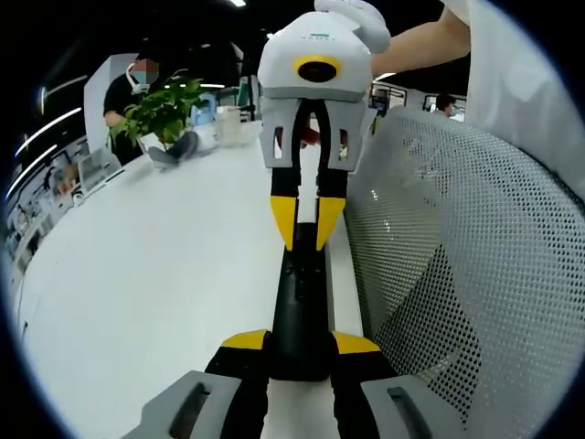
> Which of point (212, 283) and point (259, 332) is the camera farther from?
point (212, 283)
> Given point (336, 110) and point (226, 82), return the one farther from the camera.
point (226, 82)
> From this vantage point, how far off is point (195, 207)? A rough figure will do.
26 cm
> Measured from the camera, is point (255, 294) farther than point (226, 231)?
nope
> Can you measure point (226, 82) to point (336, 110)? A rough figure will do.
642 cm
